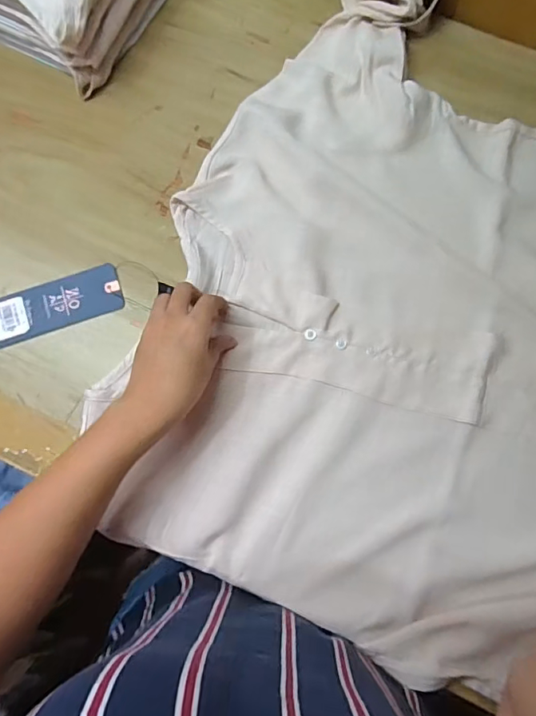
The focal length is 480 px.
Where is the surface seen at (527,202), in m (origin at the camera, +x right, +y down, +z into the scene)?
(0.256, -0.153, 0.460)

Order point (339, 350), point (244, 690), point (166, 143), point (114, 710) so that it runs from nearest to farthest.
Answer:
1. point (114, 710)
2. point (244, 690)
3. point (339, 350)
4. point (166, 143)

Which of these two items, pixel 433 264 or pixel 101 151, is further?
pixel 101 151

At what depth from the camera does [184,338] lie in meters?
0.364

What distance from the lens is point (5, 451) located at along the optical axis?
41.5 cm

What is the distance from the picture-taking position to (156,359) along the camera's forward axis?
0.362 m

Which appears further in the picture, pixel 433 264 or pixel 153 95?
pixel 153 95

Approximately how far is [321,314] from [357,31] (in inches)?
12.24

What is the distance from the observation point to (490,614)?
1.194ft

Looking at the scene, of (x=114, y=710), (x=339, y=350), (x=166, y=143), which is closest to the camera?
(x=114, y=710)

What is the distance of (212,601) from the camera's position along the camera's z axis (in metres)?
0.358

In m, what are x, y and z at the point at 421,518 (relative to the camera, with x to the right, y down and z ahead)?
(0.124, 0.128, 0.390)

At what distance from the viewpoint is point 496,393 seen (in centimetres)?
41.5

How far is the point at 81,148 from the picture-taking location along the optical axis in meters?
0.483

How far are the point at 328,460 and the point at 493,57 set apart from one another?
47.4 cm

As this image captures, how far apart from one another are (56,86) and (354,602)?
1.858 ft

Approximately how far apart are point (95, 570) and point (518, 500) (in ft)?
3.528

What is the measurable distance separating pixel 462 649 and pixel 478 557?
0.211 ft

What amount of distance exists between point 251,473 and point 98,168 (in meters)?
0.331

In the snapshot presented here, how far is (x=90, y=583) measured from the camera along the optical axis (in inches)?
46.42

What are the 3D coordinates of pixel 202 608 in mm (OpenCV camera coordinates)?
(-44, 171, 341)

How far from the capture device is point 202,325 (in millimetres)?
372
